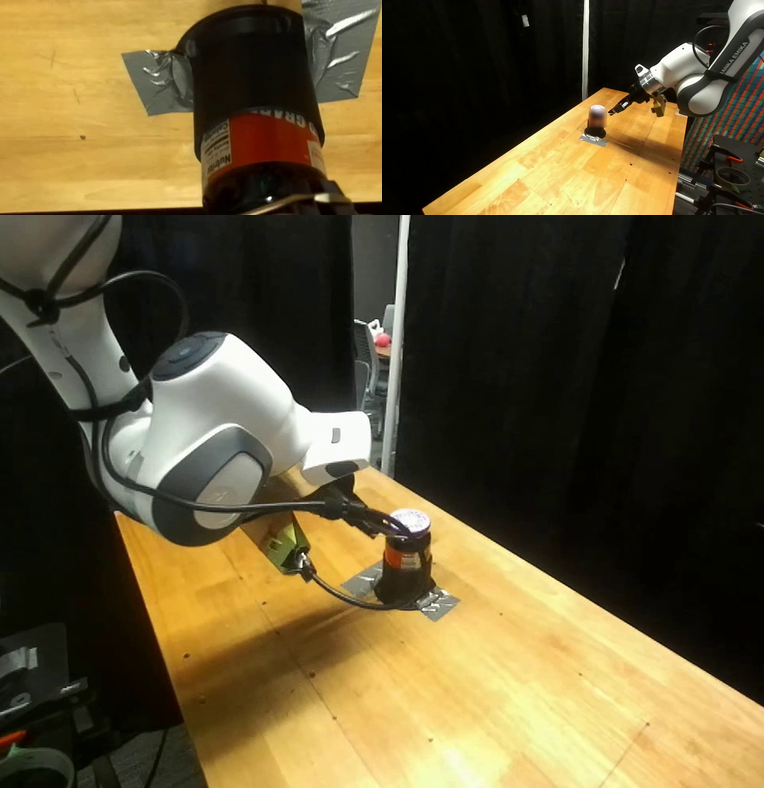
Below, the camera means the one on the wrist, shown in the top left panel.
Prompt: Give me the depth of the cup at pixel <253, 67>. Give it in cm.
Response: Its depth is about 24.4 cm.

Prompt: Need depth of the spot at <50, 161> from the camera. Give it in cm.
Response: 39.9 cm, roughly.

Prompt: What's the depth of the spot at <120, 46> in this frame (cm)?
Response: Close to 28.5 cm.

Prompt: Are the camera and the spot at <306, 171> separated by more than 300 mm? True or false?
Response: False

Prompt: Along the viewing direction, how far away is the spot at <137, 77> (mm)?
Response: The camera is 309 mm from the spot at <137, 77>.

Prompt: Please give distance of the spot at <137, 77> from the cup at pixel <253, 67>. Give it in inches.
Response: Roughly 3.8 in.

